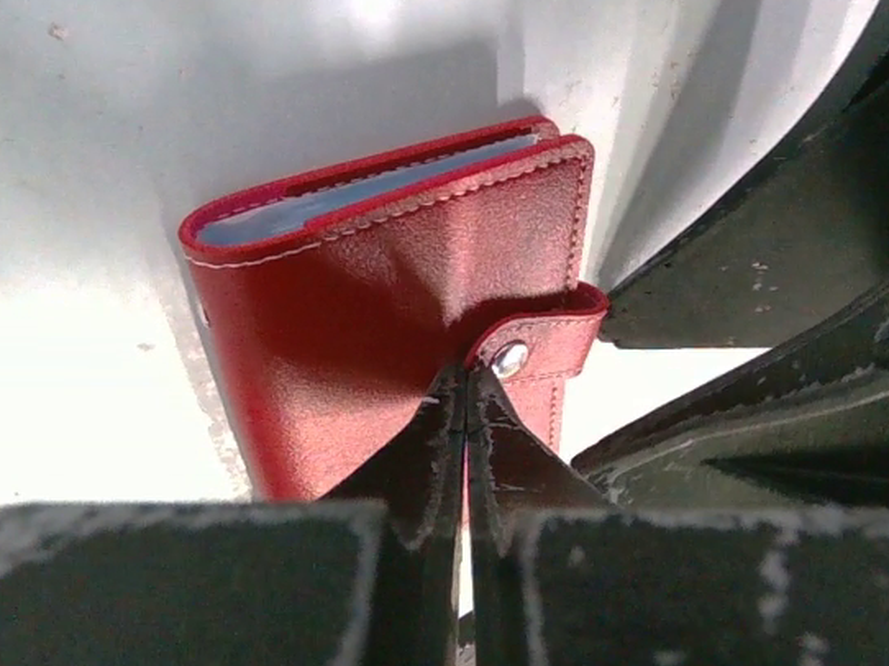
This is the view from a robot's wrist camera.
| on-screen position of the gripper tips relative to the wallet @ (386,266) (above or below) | below |
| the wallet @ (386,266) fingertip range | 3.8 centimeters |
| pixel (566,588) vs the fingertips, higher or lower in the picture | lower |
